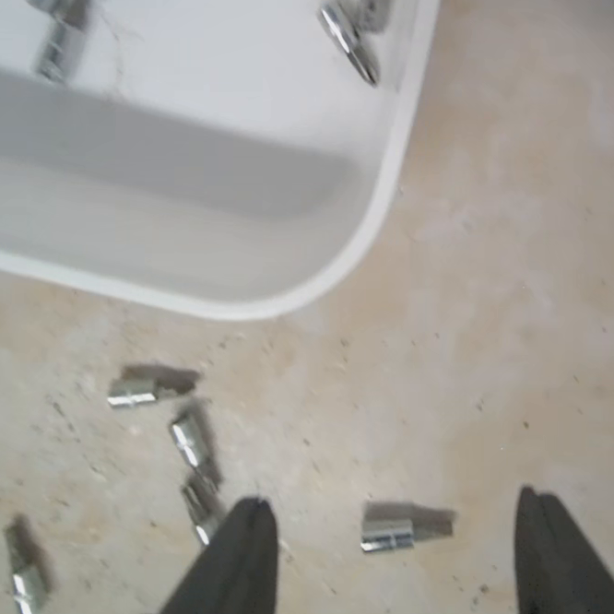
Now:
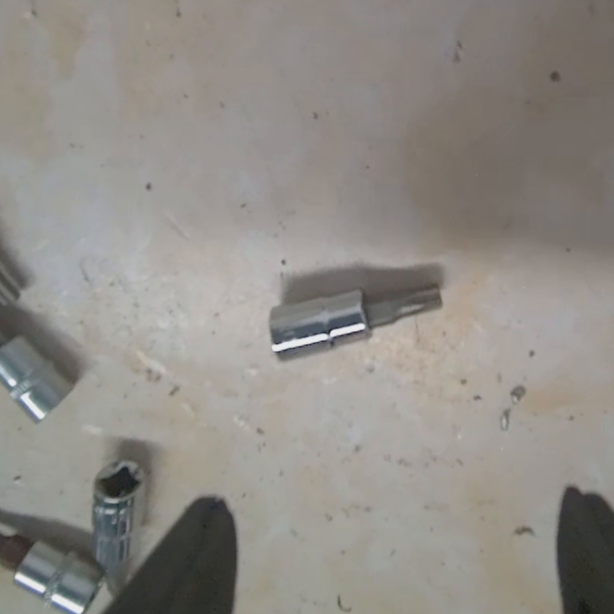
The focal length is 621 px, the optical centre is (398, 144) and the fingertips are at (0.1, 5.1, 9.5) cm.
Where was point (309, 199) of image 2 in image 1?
[391, 464]
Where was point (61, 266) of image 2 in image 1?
[244, 477]
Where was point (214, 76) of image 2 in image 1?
[356, 392]
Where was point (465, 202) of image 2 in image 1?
[472, 479]
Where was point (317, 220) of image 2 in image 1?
[393, 476]
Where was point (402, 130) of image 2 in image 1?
[446, 437]
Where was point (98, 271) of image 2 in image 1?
[265, 483]
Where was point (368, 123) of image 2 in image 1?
[429, 431]
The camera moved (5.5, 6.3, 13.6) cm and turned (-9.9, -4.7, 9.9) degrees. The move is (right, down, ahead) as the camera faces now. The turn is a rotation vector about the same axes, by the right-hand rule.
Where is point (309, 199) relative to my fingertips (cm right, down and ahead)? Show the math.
Same point in image 1: (391, 464)
Lens distortion: small
Without the rotation = (391, 464) rotated by (9.9, 4.7, -9.9) degrees = (483, 332)
Shift in x = 483 - 309 = 174 px
Pixels from centre = 483 - 398 = 85 px
Depth = (focal length × move right - pixels from centre × move ahead) / shift = (621 × 5.5 - 85 × 13.6) / 174 = (3415.5 - 1156) / 174 = 2259.5 / 174 = 13.0 cm
Right of the camera = (x - centre x) × depth / focal length = (309 - 398) × 13.0 / 621 = -1.9 cm
Down from the camera = (y - centre y) × depth / focal length = (199 - 144) × 13.0 / 621 = 1.2 cm
Offset = (right, down, depth) - fingertips = (-1.9, 1.2, 13.0) - (0.1, 5.1, 9.5) = (-2.0, -3.9, 3.5) cm
Would the fingertips close on that exact spot? no
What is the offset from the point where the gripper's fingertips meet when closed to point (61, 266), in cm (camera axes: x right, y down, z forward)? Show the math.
Same point in image 1: (244, 477)
Lens distortion: small
Without the rotation = (244, 477) rotated by (9.9, 4.7, -9.9) degrees = (352, 362)
Shift in x = 352 - 61 = 291 px
Pixels from centre = 352 - 398 = -46 px
Depth = (focal length × move right - pixels from centre × move ahead) / shift = (621 × 5.5 - (-46) × 13.6) / 291 = (3415.5 - (-625.6)) / 291 = 4041.1 / 291 = 13.9 cm
Right of the camera ≈ -7.6 cm
Down from the camera ≈ 2.5 cm
Offset = (right, down, depth) - fingertips = (-7.6, 2.5, 13.9) - (0.1, 5.1, 9.5) = (-7.7, -2.6, 4.4) cm
Would the fingertips close on that exact spot? no
